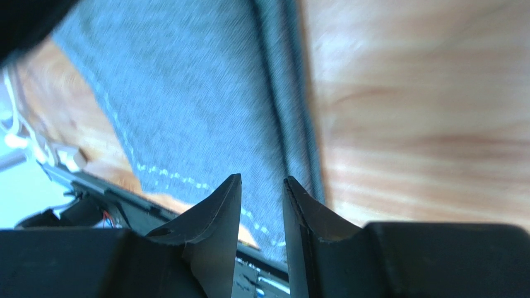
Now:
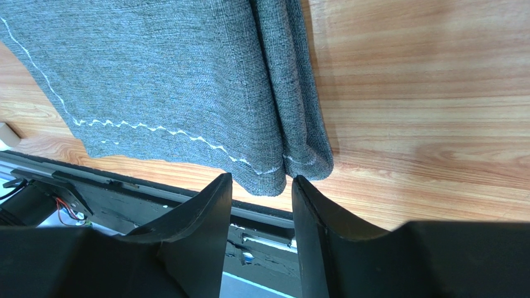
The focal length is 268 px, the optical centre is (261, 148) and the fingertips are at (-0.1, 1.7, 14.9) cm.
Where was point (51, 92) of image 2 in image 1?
[125, 144]
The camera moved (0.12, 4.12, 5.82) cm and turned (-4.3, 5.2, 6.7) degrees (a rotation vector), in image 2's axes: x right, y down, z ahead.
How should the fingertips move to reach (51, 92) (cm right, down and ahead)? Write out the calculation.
Same point in image 1: (125, 144)
Lens distortion: small
With the camera's turn undone = (125, 144) rotated by (4.3, -5.2, -6.7) degrees = (92, 141)
Disparity in y = 141 − 92 = 49 px
Pixels from centre = 141 − 148 = -7 px
Depth = (focal length × move down − pixels from centre × move ahead) ÷ disparity = (268 × 4.12 − (-7) × 5.82) ÷ 49 = (1104.16 − (-40.74)) ÷ 49 = 1144.9 ÷ 49 = 23.4 cm
Right of the camera ≈ -18.7 cm
Down from the camera ≈ -4.9 cm
From the fingertips = (right, down, depth) − fingertips = (-18.7, -4.9, 23.4) − (-0.1, 1.7, 14.9) = (-18.6, -6.6, 8.5) cm
Between the fingers? no
